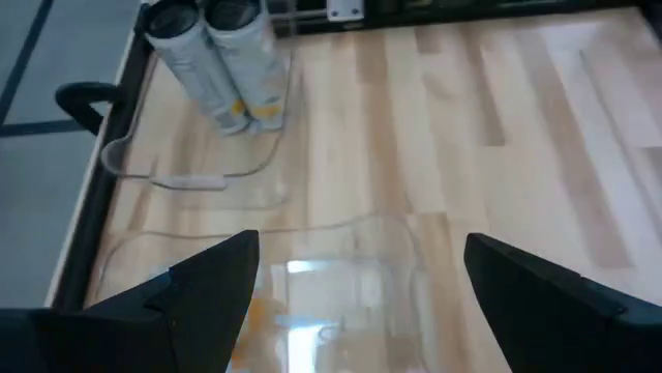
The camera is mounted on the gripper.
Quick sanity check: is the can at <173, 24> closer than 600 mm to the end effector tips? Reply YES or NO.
YES.
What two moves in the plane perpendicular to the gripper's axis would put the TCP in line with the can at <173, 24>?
Left: 153 mm; up: 93 mm.
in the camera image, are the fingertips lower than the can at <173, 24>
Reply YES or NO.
YES.
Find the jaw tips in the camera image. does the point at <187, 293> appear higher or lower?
Lower.
